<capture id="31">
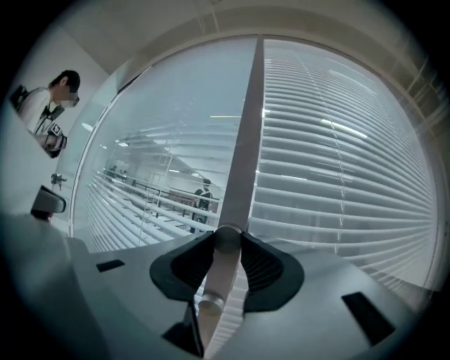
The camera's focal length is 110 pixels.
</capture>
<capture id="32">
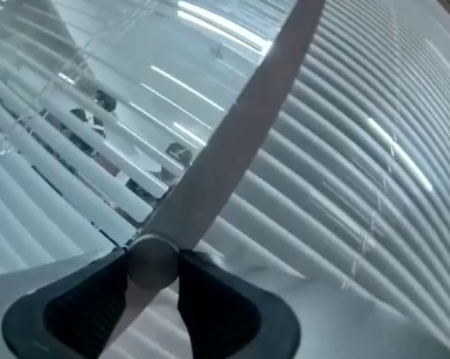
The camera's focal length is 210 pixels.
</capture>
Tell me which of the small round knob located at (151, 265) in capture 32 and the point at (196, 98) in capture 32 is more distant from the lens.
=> Probably the point at (196, 98) in capture 32.
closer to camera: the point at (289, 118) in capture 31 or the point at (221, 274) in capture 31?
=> The point at (221, 274) in capture 31, by the look of it.
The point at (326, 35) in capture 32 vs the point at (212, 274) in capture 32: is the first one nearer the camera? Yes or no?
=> No
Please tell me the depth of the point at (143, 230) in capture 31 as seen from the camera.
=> It's roughly 6.4 inches from the lens.
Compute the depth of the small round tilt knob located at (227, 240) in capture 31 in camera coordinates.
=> I'd say 4.1 inches.
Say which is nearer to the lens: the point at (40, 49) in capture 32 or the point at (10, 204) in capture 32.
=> The closer one is the point at (10, 204) in capture 32.
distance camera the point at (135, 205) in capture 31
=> 7.3 inches.
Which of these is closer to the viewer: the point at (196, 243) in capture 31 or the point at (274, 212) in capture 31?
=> The point at (196, 243) in capture 31 is closer.
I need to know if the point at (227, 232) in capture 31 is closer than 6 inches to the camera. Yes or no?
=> Yes
